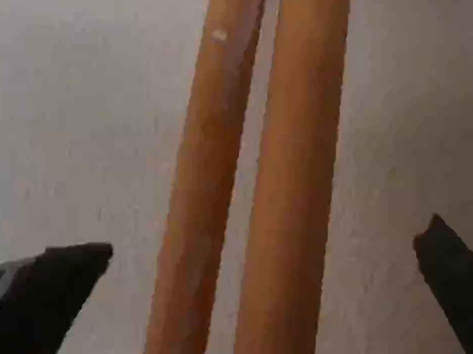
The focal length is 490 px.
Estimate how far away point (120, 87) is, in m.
0.290
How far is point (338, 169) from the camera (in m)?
0.265
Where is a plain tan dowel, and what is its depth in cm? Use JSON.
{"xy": [224, 61], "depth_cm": 19.6}
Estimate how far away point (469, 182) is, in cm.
25.3
